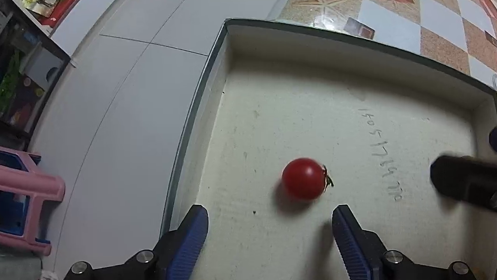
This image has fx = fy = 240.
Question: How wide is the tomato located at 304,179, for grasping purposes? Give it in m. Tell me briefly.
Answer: Side to side, the width of the tomato located at 304,179 is about 0.025 m.

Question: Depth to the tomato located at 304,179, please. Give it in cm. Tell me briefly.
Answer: From where the picture was taken, the tomato located at 304,179 is about 11.9 cm away.

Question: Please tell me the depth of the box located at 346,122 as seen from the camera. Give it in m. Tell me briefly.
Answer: The z-distance from the camera to the box located at 346,122 is 0.146 m.

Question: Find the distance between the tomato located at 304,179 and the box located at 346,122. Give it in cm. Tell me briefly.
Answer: From the tomato located at 304,179 to the box located at 346,122 it is 5.1 cm.

